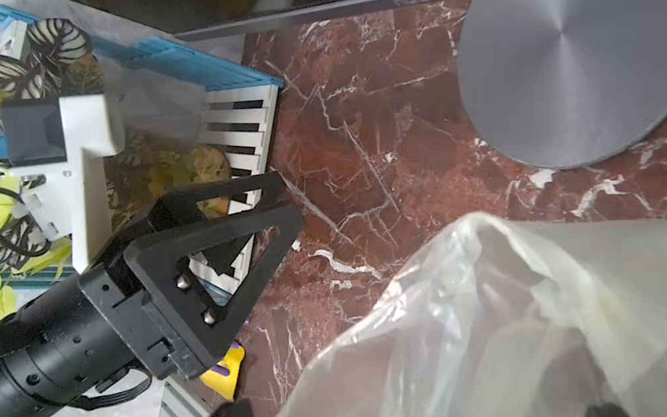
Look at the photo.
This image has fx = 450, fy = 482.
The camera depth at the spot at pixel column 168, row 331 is 237 millimetres.
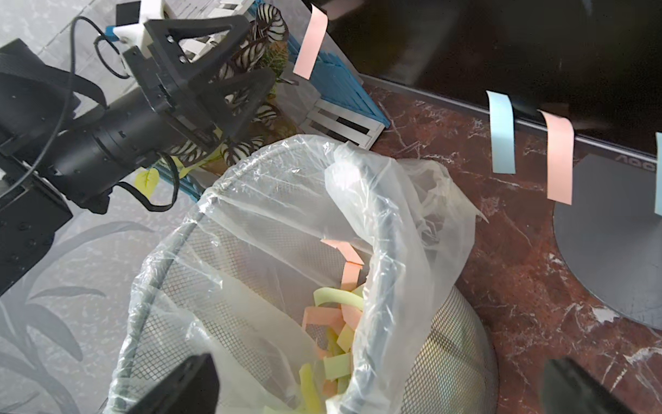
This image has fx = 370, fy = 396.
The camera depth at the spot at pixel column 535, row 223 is 413 millimetres.
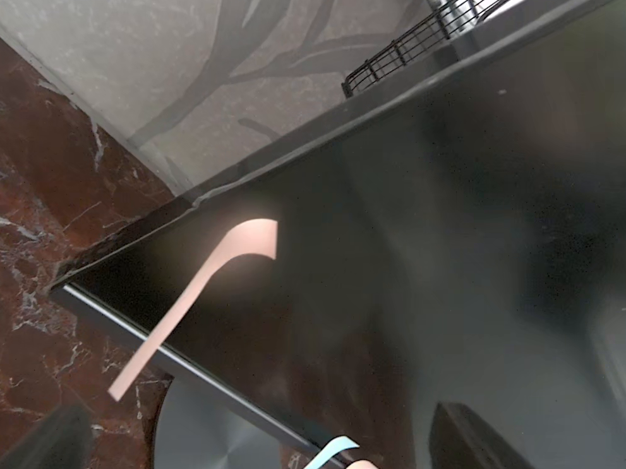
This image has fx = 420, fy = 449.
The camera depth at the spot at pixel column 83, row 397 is 361 millimetres.
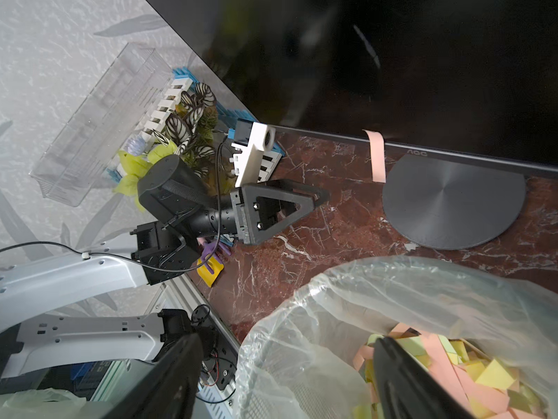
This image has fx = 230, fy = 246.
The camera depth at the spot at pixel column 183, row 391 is 82 millimetres.
